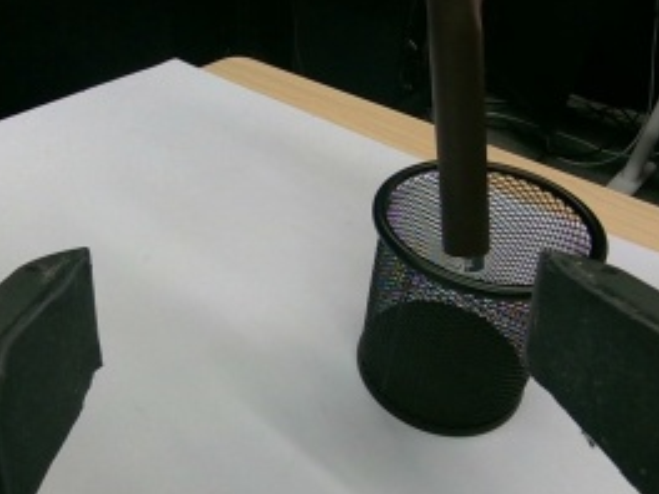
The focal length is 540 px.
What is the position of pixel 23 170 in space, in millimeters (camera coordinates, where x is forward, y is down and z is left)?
(402, -60, 241)

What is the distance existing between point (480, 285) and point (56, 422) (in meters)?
0.154

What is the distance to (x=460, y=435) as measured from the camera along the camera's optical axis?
0.852 ft

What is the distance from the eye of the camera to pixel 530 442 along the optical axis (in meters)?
0.262

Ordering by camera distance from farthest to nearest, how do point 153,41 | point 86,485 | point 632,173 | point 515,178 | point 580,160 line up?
point 580,160, point 632,173, point 153,41, point 515,178, point 86,485

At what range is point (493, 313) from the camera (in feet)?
0.676

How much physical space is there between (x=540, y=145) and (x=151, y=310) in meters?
1.712

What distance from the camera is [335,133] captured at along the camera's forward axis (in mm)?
480

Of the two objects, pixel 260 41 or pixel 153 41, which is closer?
pixel 153 41

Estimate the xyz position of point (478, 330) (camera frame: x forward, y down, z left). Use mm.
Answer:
(214, 32, -55)

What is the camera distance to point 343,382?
0.911 ft

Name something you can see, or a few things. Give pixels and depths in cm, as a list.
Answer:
- cup (465, 320): 21.2 cm
- handle (460, 96): 21.5 cm

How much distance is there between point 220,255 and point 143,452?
5.47 inches

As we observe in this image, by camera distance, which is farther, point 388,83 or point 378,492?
point 388,83

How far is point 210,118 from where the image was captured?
19.14 inches

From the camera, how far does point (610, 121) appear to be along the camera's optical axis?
1884 millimetres

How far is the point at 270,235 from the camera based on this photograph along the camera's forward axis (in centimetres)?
36.5

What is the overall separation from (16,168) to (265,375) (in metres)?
0.281
